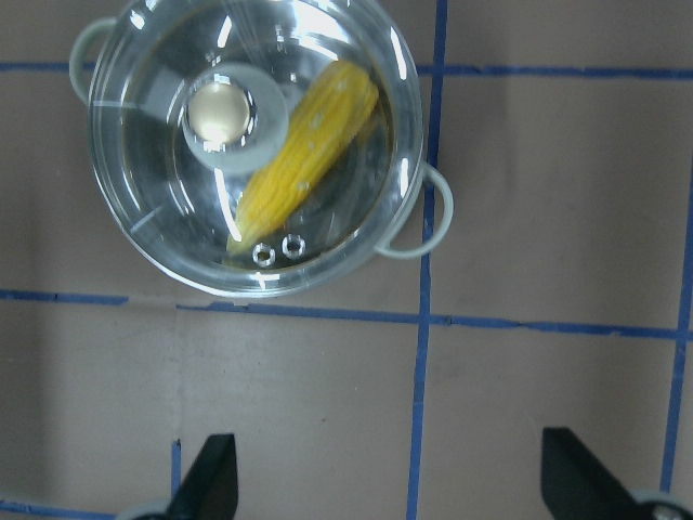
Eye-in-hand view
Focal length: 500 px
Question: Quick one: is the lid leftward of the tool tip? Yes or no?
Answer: Yes.

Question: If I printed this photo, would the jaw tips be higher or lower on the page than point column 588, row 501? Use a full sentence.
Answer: The jaw tips are higher in the photo.

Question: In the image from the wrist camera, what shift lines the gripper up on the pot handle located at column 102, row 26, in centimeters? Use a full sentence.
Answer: The in-plane displacement between the gripper axis and the pot handle located at column 102, row 26 amounts to 19.7 cm to the left and 20.7 cm up.

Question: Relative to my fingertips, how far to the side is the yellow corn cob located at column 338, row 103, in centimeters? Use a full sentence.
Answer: The lateral move that lines the hand up with the yellow corn cob is 2.1 cm to the left.

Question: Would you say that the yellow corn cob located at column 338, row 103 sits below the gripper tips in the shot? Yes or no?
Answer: No.

